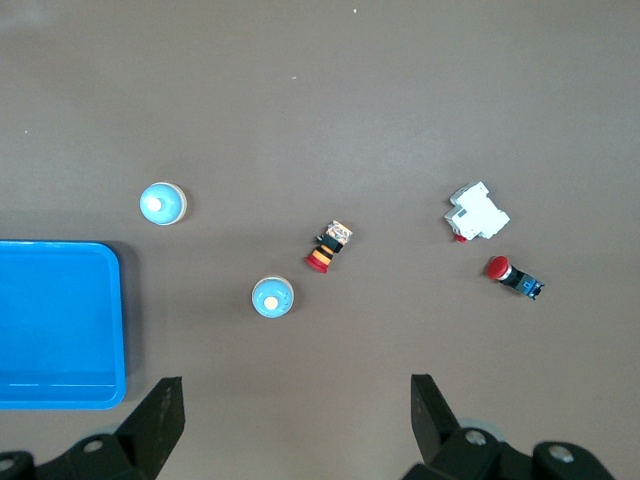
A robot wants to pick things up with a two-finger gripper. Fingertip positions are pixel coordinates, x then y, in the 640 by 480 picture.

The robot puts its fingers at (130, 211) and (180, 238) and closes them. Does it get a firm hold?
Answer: No

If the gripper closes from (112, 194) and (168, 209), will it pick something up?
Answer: No

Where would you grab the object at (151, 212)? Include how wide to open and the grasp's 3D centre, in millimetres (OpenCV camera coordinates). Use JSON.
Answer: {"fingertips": [[162, 176], [170, 230]], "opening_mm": 81, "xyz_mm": [-232, -56, 574]}

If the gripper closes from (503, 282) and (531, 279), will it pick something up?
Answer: No

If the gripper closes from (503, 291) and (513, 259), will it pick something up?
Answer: Yes

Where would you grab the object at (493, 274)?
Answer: [[500, 289], [518, 262]]

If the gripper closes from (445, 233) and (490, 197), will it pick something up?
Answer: Yes

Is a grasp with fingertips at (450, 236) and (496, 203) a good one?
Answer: Yes

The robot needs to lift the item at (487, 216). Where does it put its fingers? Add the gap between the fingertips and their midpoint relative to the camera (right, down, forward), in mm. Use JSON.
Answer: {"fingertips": [[445, 234], [494, 199]], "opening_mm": 89, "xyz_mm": [224, -37, 585]}

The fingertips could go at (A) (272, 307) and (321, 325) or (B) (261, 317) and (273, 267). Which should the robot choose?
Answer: B

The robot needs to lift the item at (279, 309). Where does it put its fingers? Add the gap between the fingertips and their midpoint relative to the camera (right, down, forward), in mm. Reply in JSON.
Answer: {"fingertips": [[249, 284], [298, 304]], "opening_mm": 80, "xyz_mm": [-74, 81, 592]}

